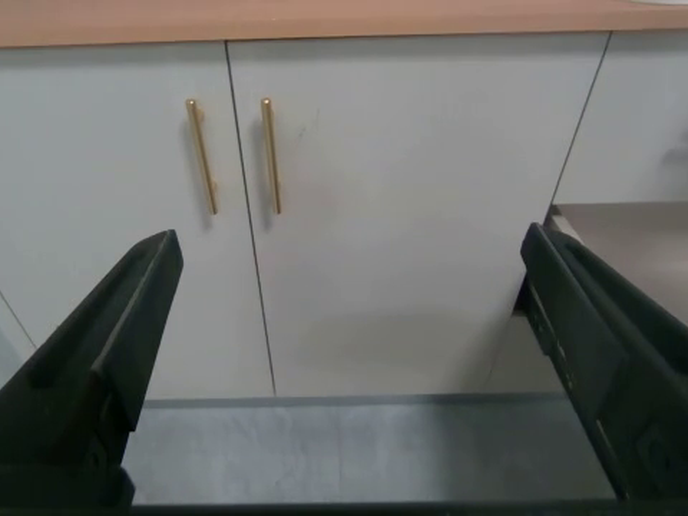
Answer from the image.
In this picture, how far from the camera is the point at (40, 264)?
1. 28.8cm
2. 62.5cm
Answer:
2.
Estimate how far from the lens the point at (414, 326) is.
1. 140.8cm
2. 261.9cm
3. 75.7cm
Answer:
3.
At what distance from the camera does the point at (426, 32) appear?
1. 23.4cm
2. 45.7cm
Answer:
2.
Report the depth value at the point at (189, 310).
1. 46.1cm
2. 69.8cm
Answer:
2.
Compute the depth of the point at (680, 199) in camera coordinates.
1. 27.2cm
2. 41.6cm
3. 63.6cm
4. 17.8cm
Answer:
3.
What's the range from the camera to the point at (195, 138)?
1. 24.3cm
2. 12.0cm
3. 49.2cm
4. 6.0cm
Answer:
3.
What's the distance to the point at (308, 251) from the camera position?
1. 492.2cm
2. 249.5cm
3. 64.1cm
4. 126.5cm
Answer:
3.
